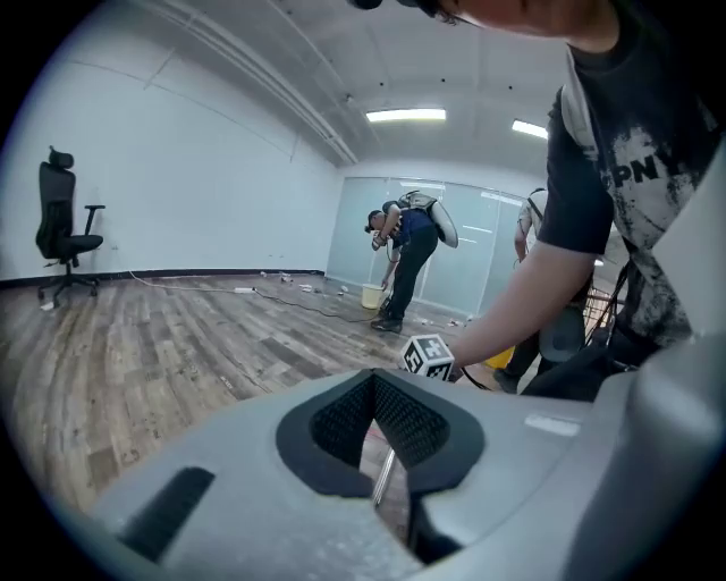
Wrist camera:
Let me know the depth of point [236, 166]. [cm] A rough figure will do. About 169 cm.
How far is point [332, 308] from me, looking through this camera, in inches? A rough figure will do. It's roughly 68 in from the lens.
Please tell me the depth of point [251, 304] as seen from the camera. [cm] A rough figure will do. About 129 cm.
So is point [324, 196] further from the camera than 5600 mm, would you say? Nope
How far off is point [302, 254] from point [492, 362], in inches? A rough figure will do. Straight line: 131 in.
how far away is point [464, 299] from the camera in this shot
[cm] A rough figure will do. The camera is 275 cm from point [464, 299].
